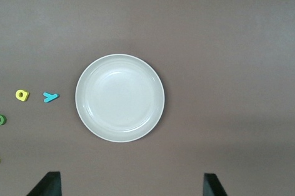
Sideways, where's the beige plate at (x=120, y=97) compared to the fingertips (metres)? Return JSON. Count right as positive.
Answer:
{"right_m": -0.052}
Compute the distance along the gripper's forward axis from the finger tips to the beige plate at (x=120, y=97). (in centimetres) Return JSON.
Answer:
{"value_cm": 39.3}
